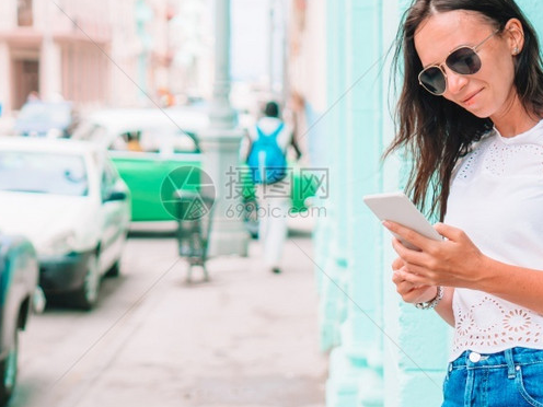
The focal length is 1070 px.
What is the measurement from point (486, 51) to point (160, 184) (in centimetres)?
1237

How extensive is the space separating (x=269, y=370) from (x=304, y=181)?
2.84 metres

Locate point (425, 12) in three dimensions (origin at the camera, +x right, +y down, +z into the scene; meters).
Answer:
(0.29, -0.36, 2.02)

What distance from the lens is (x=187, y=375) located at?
7100 millimetres

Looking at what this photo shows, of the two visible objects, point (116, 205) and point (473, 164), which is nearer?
point (473, 164)

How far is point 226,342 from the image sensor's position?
8.11 meters

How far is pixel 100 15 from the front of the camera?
73.3 m

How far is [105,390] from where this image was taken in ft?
22.2

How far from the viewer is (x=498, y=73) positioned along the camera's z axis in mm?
1977

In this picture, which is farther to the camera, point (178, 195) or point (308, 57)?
point (308, 57)

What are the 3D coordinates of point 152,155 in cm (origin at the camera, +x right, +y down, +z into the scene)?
(-158, -63, 1413)

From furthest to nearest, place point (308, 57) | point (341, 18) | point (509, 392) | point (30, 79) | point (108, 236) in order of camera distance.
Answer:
point (30, 79) → point (308, 57) → point (108, 236) → point (341, 18) → point (509, 392)

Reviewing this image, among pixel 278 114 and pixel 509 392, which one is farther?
pixel 278 114

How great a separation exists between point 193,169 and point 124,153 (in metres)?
1.65

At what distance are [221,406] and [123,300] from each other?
12.6 ft

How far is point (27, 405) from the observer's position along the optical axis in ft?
21.1

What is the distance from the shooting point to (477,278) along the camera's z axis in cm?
180

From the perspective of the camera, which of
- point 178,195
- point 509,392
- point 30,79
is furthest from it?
point 30,79

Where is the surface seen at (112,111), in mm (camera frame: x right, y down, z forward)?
(-2245, -1304, 14954)

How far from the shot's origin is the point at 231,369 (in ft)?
23.9

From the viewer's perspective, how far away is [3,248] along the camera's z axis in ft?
20.0

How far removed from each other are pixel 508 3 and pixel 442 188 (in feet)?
1.36

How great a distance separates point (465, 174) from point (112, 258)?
28.1 ft
